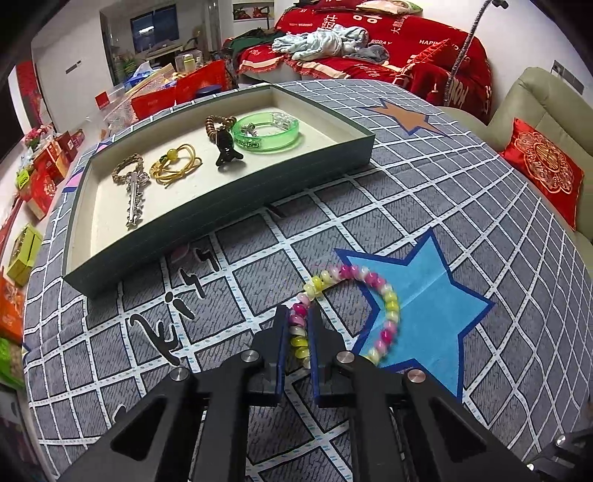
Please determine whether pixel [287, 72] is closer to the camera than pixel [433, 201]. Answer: no
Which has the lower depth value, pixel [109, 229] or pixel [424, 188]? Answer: pixel [109, 229]
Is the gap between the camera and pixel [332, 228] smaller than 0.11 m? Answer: no
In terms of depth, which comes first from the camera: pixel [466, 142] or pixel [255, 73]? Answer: pixel [466, 142]
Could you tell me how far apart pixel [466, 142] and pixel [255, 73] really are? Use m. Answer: 2.155 m
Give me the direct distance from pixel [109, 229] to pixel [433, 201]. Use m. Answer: 0.310 m
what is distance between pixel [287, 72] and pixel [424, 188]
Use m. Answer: 1.675 m
